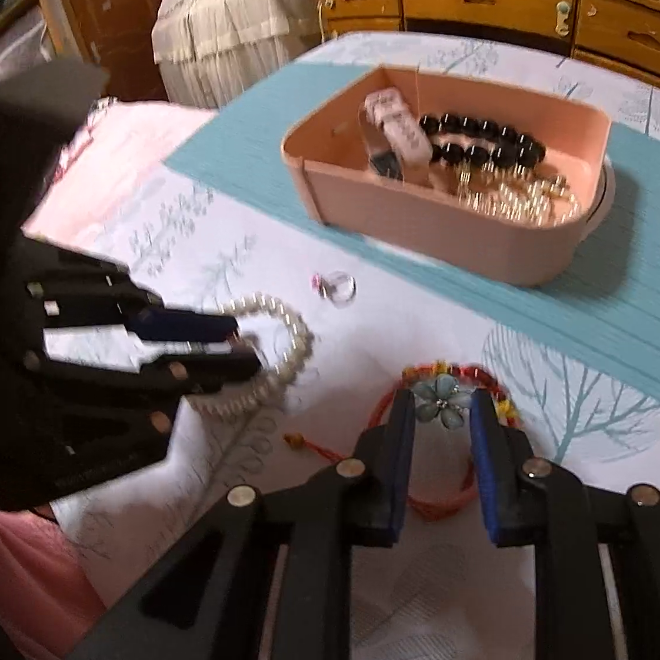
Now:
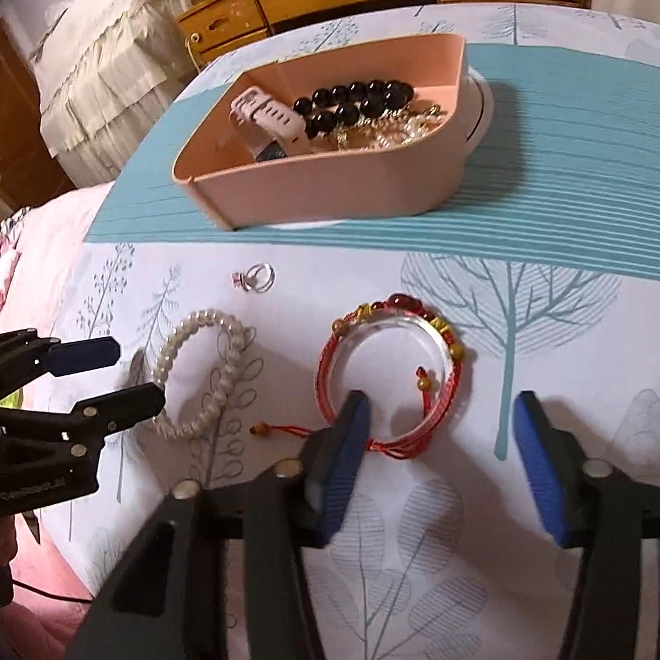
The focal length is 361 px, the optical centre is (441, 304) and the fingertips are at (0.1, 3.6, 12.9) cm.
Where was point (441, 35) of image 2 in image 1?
[588, 108]
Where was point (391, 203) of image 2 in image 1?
[496, 267]
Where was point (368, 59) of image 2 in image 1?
[507, 103]
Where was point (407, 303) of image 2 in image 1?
[484, 378]
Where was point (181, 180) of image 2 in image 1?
[290, 156]
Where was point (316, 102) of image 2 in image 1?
[443, 125]
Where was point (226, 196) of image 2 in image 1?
[331, 194]
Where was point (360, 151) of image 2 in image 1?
[488, 211]
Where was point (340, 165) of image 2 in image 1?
[463, 218]
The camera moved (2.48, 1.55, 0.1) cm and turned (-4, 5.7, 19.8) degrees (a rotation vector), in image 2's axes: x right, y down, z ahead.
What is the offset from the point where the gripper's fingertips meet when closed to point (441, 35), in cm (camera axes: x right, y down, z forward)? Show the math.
In image 1: (588, 108)
Lens distortion: too large to triangulate
Depth by eye: about 18.9 cm
Right of the camera: about 0.0 cm
Down from the camera: about -17.8 cm
Offset = (right, down, depth) - fingertips = (0.0, -17.8, 18.9) - (0.1, 3.6, 12.9) = (-0.1, -21.4, 6.0) cm
Is that point where the fingertips would close? no
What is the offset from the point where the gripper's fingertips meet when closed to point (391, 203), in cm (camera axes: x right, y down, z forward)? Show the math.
In image 1: (496, 267)
Lens distortion: small
Without the rotation = (496, 267) rotated by (4, -5.7, -19.8) degrees = (441, 232)
Parallax in x = 441 - 391 = 50 px
Pixels from centre = 441 - 441 = 0 px
Depth = (focal length * move right - pixels from centre * move ahead) / parallax = (361 * 2.48 - 0 * 0.1) / 50 = (895.28 - 0) / 50 = 895.28 / 50 = 17.9 cm
Right of the camera: about -2.6 cm
Down from the camera: about -5.2 cm
Offset = (right, down, depth) - fingertips = (-2.6, -5.2, 17.9) - (0.1, 3.6, 12.9) = (-2.7, -8.8, 5.0) cm
Is that point where the fingertips would close? no
